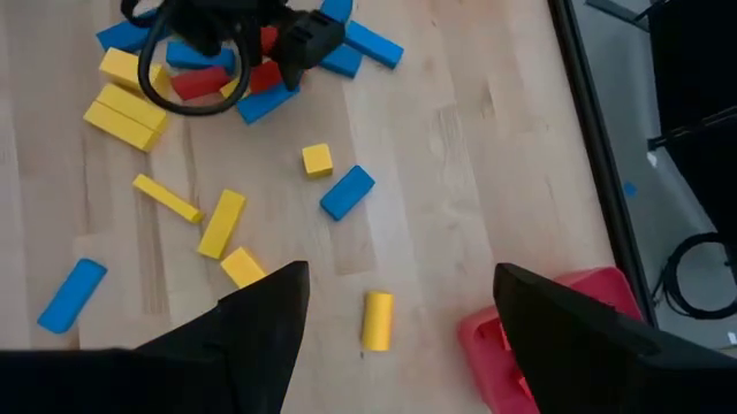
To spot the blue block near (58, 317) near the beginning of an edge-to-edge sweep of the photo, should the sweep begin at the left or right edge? Left.
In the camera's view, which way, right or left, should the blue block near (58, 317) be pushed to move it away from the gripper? Left.
